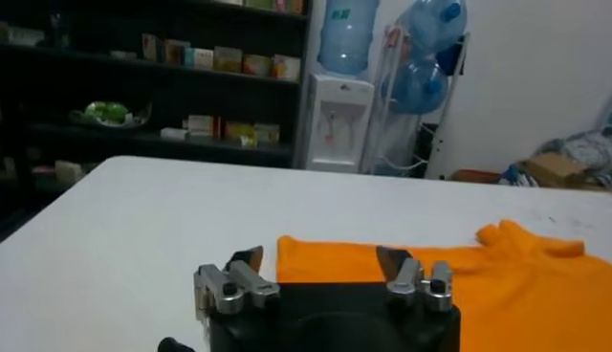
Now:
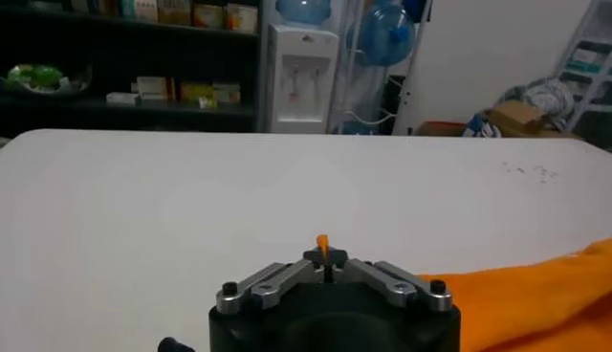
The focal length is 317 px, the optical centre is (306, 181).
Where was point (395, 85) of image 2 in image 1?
[428, 133]
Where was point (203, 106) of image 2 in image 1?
[244, 144]
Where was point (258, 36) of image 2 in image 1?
[300, 84]
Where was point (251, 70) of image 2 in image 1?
[291, 113]
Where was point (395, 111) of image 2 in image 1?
[427, 157]
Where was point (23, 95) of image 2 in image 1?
[94, 127]
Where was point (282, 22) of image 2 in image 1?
[322, 72]
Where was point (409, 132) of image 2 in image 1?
[441, 178]
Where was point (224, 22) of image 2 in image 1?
[270, 71]
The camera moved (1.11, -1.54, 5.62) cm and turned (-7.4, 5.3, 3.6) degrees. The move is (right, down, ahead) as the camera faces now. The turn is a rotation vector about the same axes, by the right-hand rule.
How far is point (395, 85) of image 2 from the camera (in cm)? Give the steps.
Same point in image 1: (428, 133)
Lens distortion: small
With the camera's turn undone = (428, 133) rotated by (7.4, -5.3, -3.6) degrees = (394, 85)
Parallax in x = 394 − 395 = -1 px, too small to triangulate
Estimated depth ≈ 181.8 cm
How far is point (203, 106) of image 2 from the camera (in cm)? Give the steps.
Same point in image 1: (244, 144)
Lens distortion: small
With the camera's turn undone = (244, 144) rotated by (7.4, -5.3, -3.6) degrees = (207, 105)
Parallax in x = 207 − 203 = 4 px, too small to triangulate
Estimated depth ≈ 155.8 cm
